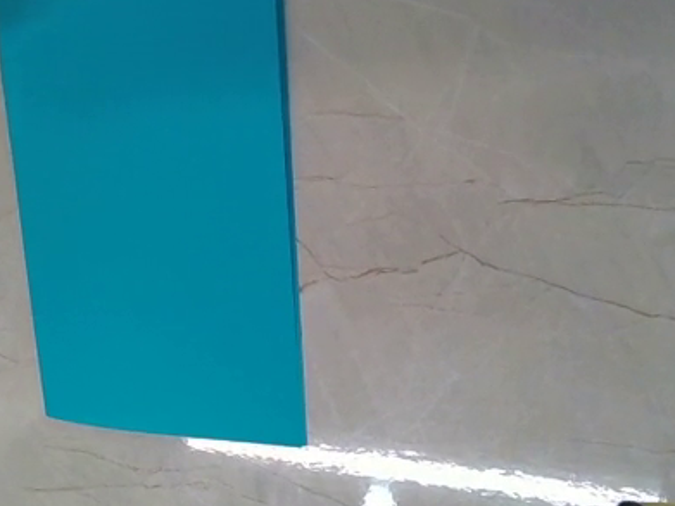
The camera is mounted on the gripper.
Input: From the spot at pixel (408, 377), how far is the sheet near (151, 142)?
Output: 9.9 cm
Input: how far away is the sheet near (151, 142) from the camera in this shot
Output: 19.5 cm
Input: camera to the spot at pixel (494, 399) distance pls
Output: 17.7 cm
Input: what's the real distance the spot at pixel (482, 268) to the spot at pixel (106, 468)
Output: 14.3 cm
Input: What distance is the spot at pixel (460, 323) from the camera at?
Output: 17.6 cm
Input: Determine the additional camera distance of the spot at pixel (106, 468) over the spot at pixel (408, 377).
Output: 3.9 cm
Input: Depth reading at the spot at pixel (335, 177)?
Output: 18.0 cm
